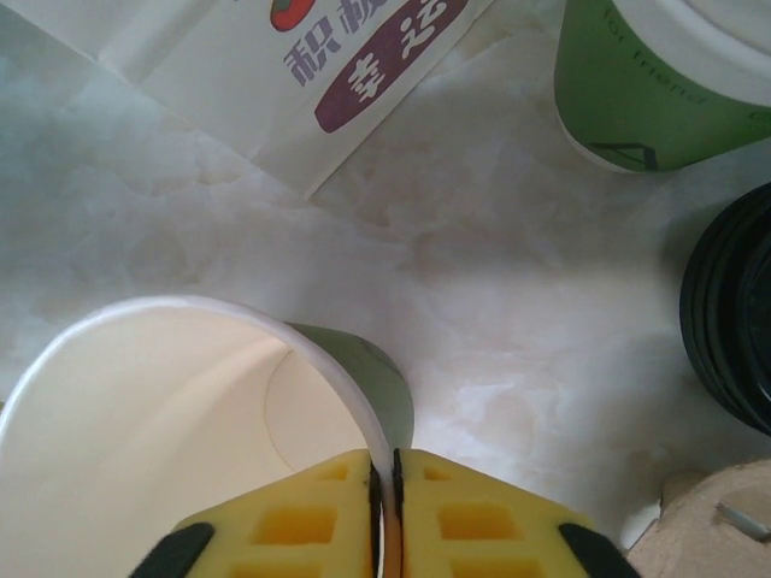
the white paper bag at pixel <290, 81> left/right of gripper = left
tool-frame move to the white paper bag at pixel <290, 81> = left by 0.026 m, up by 0.069 m and forward by 0.073 m
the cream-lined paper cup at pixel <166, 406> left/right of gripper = left
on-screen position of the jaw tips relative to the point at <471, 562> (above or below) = above
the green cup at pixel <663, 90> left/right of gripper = right
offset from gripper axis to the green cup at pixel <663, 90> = right by 0.059 m and up by 0.068 m
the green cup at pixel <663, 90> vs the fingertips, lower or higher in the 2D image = higher
